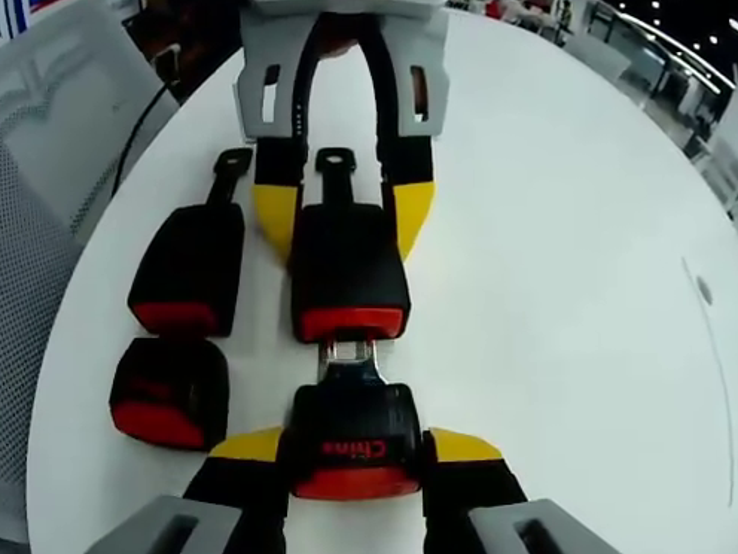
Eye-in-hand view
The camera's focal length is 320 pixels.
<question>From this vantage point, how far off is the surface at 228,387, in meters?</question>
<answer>0.129 meters</answer>
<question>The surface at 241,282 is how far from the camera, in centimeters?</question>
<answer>16.7 centimeters</answer>
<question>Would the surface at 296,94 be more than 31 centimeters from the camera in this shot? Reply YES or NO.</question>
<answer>NO</answer>
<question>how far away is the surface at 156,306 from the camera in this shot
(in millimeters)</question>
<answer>122 millimeters</answer>
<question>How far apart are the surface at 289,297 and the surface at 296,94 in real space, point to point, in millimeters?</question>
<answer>104 millimeters</answer>
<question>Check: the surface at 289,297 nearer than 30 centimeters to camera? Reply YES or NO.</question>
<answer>YES</answer>
